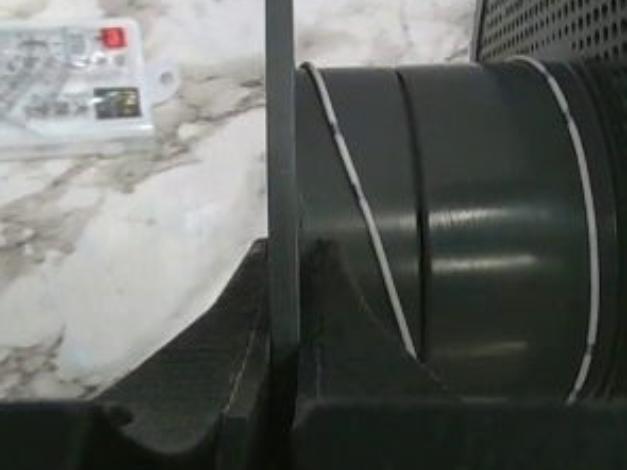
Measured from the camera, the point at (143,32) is 49 centimeters away.
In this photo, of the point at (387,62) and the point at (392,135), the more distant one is the point at (387,62).
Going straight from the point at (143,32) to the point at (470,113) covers 36 centimeters.
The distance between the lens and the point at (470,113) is 17 centimeters.
